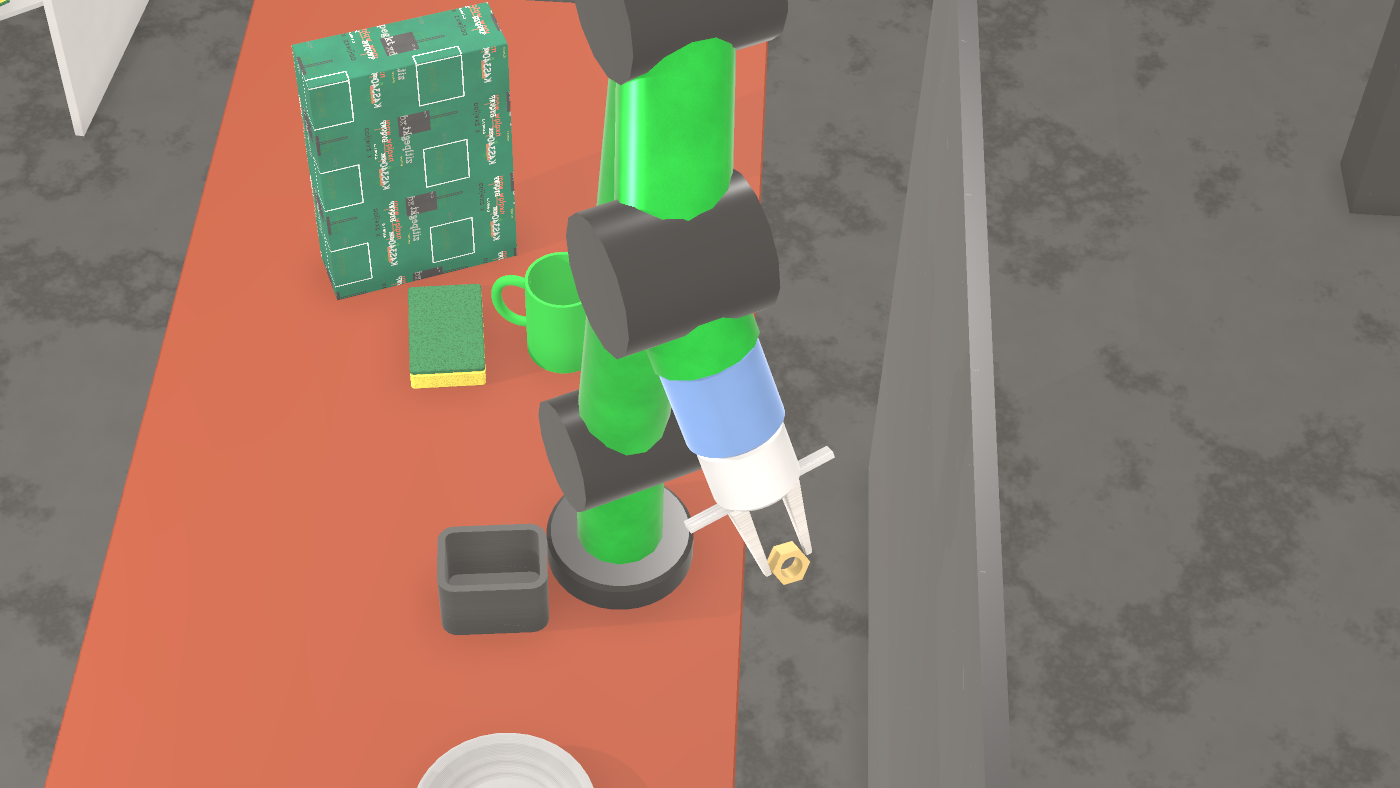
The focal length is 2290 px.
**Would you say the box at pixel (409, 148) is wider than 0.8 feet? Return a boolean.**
false

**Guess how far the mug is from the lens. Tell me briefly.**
Around 7.1 feet.

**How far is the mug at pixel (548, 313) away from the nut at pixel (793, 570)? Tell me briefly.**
roughly 1.9 feet

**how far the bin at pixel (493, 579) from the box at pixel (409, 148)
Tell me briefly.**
Around 1.4 feet, point to point.

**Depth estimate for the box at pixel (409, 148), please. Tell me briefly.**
It's about 7.1 feet away.

